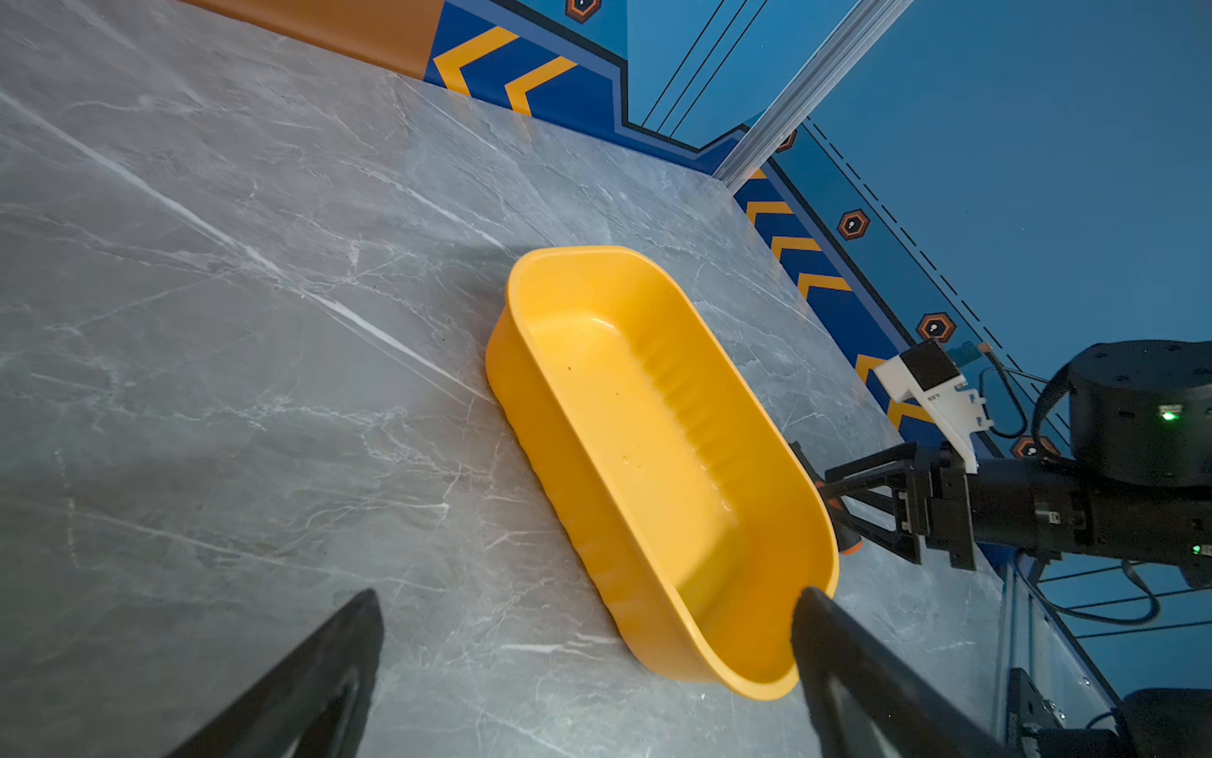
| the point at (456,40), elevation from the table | 2.7 centimetres |
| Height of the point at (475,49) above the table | 2.6 centimetres |
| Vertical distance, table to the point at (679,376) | 2.6 centimetres |
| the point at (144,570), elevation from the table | 0.0 centimetres |
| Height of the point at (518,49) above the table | 4.1 centimetres |
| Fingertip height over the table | 12.5 centimetres |
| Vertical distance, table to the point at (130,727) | 0.0 centimetres |
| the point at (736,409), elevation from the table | 4.9 centimetres |
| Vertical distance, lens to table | 21.4 centimetres |
